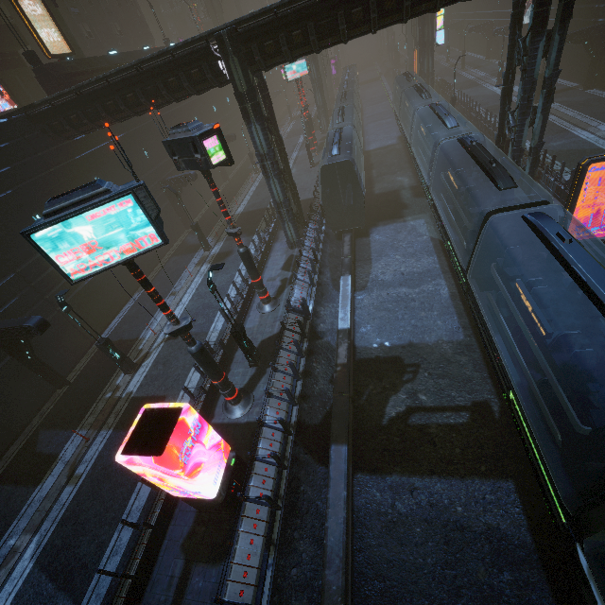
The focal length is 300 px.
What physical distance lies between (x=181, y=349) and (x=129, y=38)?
49.0 m

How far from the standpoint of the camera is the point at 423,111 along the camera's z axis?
22125 millimetres

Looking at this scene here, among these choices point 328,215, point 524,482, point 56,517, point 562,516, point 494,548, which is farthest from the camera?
point 328,215

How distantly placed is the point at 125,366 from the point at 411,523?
14.9 meters

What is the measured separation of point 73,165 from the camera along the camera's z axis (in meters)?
19.6

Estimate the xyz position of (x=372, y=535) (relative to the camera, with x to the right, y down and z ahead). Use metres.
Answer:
(2.20, 7.29, 9.47)

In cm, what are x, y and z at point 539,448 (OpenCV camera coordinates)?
(590, 364, 754)

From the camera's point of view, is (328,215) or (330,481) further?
(328,215)

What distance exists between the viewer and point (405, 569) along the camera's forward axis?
8.70 meters

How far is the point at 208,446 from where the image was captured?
474 inches

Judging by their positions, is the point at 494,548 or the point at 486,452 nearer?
the point at 494,548

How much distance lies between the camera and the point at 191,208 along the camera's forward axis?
31875 mm

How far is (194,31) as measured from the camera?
70688 mm

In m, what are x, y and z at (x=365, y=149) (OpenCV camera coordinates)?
(7.65, -18.58, 36.81)

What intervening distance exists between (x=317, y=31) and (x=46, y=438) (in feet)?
74.6

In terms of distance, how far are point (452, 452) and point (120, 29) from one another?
56.0 m

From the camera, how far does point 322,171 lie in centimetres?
1911

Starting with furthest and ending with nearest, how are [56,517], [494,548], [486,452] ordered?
[56,517]
[486,452]
[494,548]

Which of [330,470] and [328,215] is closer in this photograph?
[330,470]

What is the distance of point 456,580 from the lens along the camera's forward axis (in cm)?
827

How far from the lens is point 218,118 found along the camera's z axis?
133 feet

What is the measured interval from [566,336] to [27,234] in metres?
12.4

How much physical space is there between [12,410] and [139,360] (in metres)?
6.12
